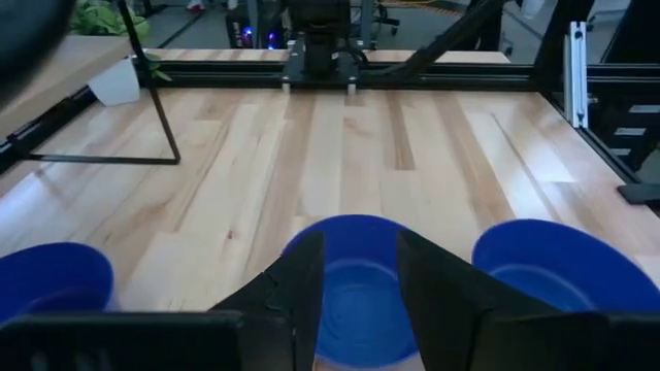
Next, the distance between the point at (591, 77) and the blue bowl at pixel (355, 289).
0.540 meters
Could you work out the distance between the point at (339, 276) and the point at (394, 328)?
0.060 meters
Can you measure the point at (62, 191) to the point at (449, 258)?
0.447 meters
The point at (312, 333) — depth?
0.082 meters
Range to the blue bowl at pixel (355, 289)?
0.276 meters
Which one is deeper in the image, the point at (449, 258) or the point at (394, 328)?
The point at (394, 328)
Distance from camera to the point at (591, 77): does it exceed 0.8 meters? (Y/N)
N
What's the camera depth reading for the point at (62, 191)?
0.376 meters
